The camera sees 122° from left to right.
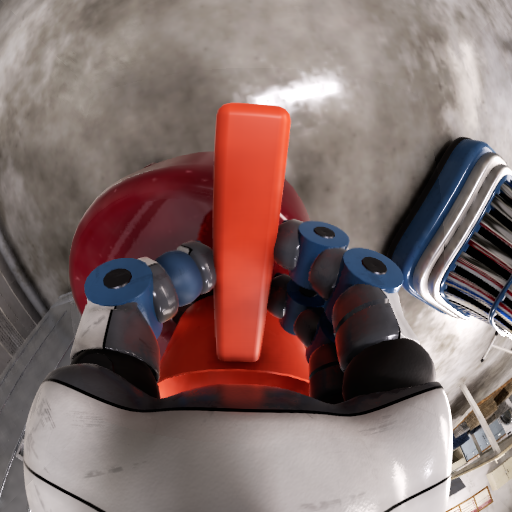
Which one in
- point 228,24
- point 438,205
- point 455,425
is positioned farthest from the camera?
point 455,425

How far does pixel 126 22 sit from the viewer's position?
0.35 m

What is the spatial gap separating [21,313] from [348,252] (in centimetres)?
118.7

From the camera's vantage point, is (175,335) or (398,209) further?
(398,209)

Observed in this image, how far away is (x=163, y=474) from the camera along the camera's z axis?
0.065ft

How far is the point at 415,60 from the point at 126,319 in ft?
2.72

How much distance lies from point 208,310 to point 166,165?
133 millimetres

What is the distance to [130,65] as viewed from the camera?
41.6cm

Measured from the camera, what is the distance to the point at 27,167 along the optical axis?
50.0cm

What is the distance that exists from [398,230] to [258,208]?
26.77 inches

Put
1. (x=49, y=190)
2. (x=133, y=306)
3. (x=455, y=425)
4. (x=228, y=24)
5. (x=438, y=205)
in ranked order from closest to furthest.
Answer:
(x=133, y=306), (x=228, y=24), (x=438, y=205), (x=49, y=190), (x=455, y=425)

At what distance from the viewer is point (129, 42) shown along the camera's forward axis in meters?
0.38

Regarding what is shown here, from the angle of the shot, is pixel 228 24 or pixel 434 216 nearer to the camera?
pixel 228 24

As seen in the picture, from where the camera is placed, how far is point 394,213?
0.63m

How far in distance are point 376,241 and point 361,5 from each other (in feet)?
2.35

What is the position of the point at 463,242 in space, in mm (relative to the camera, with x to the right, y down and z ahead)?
(512, -33, 436)

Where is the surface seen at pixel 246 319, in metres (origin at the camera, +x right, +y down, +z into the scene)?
(-0.005, 0.031, 0.113)

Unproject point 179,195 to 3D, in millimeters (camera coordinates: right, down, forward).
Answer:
(-62, -49, 182)

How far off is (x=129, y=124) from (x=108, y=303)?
622mm

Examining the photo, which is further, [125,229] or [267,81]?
[267,81]

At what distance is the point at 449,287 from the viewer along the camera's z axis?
487 millimetres

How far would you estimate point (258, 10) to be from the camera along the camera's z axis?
36.7 cm

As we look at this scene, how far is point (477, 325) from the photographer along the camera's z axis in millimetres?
948
